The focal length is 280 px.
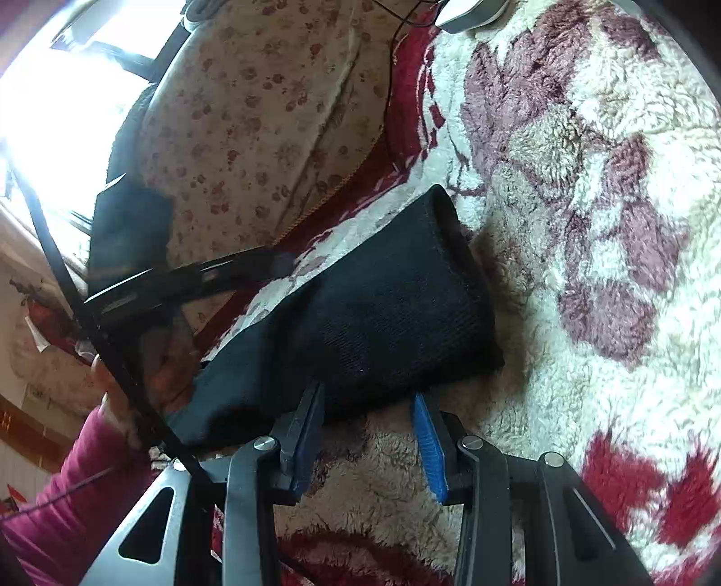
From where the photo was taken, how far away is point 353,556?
4.19 inches

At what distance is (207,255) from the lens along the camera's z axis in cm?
54.7

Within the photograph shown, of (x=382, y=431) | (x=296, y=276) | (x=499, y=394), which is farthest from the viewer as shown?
(x=296, y=276)

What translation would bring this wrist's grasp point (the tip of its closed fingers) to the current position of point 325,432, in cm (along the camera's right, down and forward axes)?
(-2.4, 3.2, 3.0)

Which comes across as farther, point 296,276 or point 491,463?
point 296,276

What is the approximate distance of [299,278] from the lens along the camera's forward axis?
30.5cm

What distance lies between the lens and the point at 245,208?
1.513 feet

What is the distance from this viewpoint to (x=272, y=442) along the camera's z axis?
0.078 metres

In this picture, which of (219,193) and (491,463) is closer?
(491,463)

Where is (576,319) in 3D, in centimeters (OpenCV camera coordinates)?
(7.0, 0.0, 7.1)

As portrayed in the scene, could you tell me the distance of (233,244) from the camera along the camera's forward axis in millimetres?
506

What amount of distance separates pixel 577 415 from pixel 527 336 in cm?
4.3

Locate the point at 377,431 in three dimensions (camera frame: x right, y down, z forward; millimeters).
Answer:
(7, 56, 133)

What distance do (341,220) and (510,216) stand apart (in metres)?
0.254

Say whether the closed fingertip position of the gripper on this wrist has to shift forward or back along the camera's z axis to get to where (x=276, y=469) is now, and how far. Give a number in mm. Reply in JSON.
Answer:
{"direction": "back", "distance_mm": 57}

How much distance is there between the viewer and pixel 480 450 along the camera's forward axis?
7.1cm

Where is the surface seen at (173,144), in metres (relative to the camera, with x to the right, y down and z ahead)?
(-0.417, -0.388, 0.413)

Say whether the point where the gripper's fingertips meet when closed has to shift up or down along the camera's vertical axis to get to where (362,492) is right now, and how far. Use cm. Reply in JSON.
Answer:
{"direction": "down", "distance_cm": 5.1}

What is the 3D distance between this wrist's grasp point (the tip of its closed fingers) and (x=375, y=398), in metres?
0.006

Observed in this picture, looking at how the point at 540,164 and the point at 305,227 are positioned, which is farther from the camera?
the point at 305,227

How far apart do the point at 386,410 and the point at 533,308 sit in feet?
0.279

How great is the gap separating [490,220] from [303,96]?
0.403 m

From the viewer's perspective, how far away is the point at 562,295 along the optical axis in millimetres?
79

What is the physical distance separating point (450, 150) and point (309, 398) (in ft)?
0.701

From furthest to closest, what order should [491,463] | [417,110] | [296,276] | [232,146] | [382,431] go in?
[232,146] > [296,276] > [417,110] > [382,431] > [491,463]

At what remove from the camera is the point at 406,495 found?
10.7 cm
